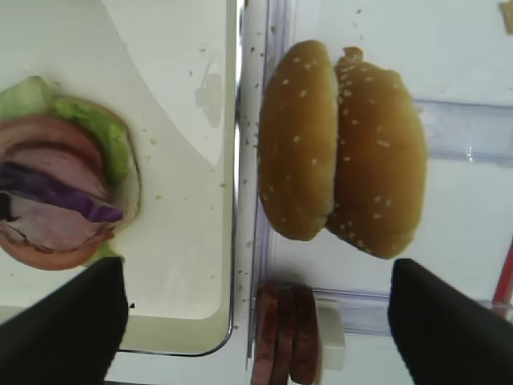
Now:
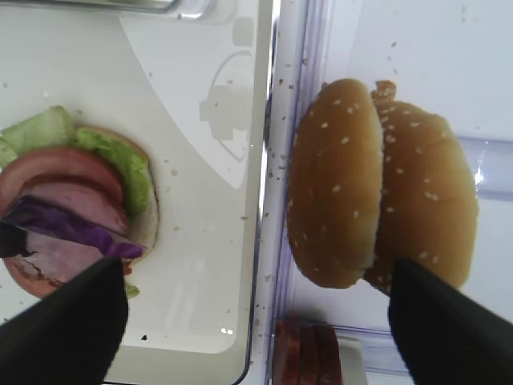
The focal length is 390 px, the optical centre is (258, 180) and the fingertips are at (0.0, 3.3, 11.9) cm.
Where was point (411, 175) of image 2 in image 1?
[365, 125]
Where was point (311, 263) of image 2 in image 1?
[278, 214]
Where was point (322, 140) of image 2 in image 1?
[284, 96]
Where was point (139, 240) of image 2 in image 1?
[121, 207]
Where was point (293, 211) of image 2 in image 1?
[261, 167]
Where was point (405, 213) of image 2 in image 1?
[360, 161]
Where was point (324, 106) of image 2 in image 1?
[285, 64]
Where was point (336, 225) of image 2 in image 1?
[297, 174]
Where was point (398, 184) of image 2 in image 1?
[354, 134]
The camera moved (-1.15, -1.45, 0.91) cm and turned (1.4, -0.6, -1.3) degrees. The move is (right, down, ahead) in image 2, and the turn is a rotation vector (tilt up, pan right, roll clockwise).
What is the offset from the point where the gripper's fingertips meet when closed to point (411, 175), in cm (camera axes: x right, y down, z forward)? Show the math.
Match in image 1: (365, 125)
Lens distortion: small
Without the rotation = (365, 125) rotated by (-1.4, 0.6, 1.3) degrees = (370, 137)
Disparity in x = 370 - 411 = -41 px
Pixels from centre = 370 - 258 = 112 px
Depth = (focal length * move right - pixels from centre * move ahead) / disparity = (390 * (-1.15) - 112 * 0.91) / (-41) = (-448.5 - 101.92) / (-41) = -550.42 / (-41) = 13.4 cm
Right of the camera = (x - centre x) * depth / focal length = (411 - 258) * 13.4 / 390 = 5.3 cm
Down from the camera = (y - centre y) * depth / focal length = (175 - 180) * 13.4 / 390 = -0.2 cm
Offset = (right, down, depth) - fingertips = (5.3, -0.2, 13.4) - (0.0, 3.3, 11.9) = (5.3, -3.5, 1.5) cm
Is that point where the fingertips would close? no
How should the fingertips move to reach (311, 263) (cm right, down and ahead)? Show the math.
Match in image 1: (278, 214)
Lens distortion: small
Without the rotation = (278, 214) rotated by (-1.4, 0.6, 1.3) degrees = (281, 224)
Disparity in y = 224 - 263 = -39 px
Pixels from centre = 224 - 180 = 44 px
Depth = (focal length * move down - pixels from centre * move ahead) / disparity = (390 * (-1.45) - 44 * 0.91) / (-39) = (-565.5 - 40.04) / (-39) = -605.54 / (-39) = 15.5 cm
Right of the camera = (x - centre x) * depth / focal length = (311 - 258) * 15.5 / 390 = 2.1 cm
Down from the camera = (y - centre y) * depth / focal length = (263 - 180) * 15.5 / 390 = 3.3 cm
Offset = (right, down, depth) - fingertips = (2.1, 3.3, 15.5) - (0.0, 3.3, 11.9) = (2.1, 0.0, 3.6) cm
Is that point where the fingertips would close? no
